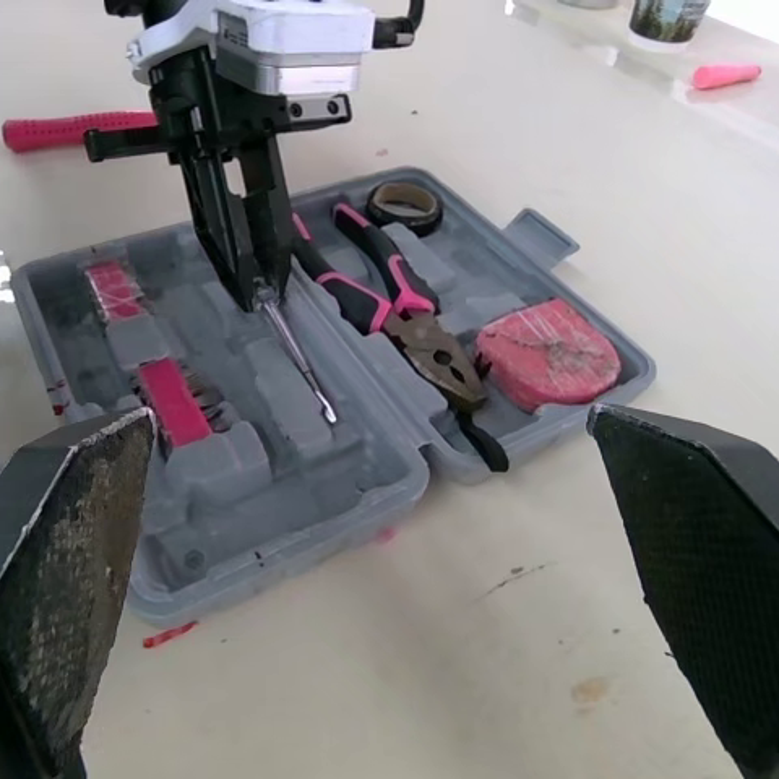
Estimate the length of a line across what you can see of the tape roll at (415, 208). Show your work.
Actual size ≈ 4.3 cm
Edge pixels: (369, 196), (441, 216)
Size in pixels = √((441 − 369)² + (216 − 196)²) = 75 px
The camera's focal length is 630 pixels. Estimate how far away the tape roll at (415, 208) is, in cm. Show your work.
Depth = focal length × actual size / size in pixels = 630 × 4.3 / 75 = 36.1 cm
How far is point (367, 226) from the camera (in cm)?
34.3
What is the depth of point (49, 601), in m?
0.064
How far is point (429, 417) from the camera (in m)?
0.261
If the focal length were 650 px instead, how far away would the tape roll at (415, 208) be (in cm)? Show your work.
Depth = focal length × actual size / size in pixels = 650 × 4.3 / 75 = 37.3 cm
